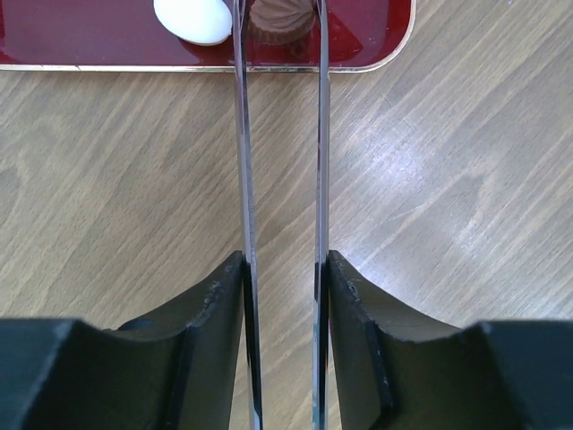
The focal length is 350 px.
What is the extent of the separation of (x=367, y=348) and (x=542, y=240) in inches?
7.77

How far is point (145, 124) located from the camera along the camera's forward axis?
20.4 centimetres

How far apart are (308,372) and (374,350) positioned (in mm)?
174

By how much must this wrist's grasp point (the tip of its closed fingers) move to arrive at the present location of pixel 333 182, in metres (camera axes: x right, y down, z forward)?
(0.028, -0.037, 0.058)

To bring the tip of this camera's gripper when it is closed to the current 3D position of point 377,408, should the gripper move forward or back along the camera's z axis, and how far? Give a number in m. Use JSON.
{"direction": "back", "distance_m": 0.082}

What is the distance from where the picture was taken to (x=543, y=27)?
0.642 ft

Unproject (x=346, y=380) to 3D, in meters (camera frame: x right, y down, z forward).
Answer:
(0.017, 0.047, 0.099)

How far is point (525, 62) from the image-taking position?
7.80 inches

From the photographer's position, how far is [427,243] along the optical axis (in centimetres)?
21.2

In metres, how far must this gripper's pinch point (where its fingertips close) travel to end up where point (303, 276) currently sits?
0.070

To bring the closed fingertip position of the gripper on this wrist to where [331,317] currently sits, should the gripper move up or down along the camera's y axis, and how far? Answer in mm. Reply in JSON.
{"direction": "down", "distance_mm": 21}

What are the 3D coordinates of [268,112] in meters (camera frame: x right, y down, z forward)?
(-0.012, -0.059, 0.203)

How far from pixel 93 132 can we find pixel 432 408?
0.219 metres

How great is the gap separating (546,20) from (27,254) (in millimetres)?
335

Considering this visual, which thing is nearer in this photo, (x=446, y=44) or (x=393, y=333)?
(x=393, y=333)

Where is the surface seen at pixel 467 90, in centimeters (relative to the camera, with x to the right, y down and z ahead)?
(10.3, -7.1, 20.0)

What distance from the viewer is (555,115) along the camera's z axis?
202 mm

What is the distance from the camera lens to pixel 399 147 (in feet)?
0.672

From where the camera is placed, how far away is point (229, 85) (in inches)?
7.90

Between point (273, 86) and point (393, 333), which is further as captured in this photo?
point (273, 86)

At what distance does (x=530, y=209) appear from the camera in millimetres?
209

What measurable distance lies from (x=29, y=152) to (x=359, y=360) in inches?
8.76

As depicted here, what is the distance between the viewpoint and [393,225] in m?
0.211

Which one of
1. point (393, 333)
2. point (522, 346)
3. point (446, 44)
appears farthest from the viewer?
point (446, 44)

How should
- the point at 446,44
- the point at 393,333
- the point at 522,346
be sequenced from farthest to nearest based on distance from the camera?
the point at 446,44, the point at 393,333, the point at 522,346

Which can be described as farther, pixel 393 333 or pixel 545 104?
pixel 545 104

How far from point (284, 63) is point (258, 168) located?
0.060m
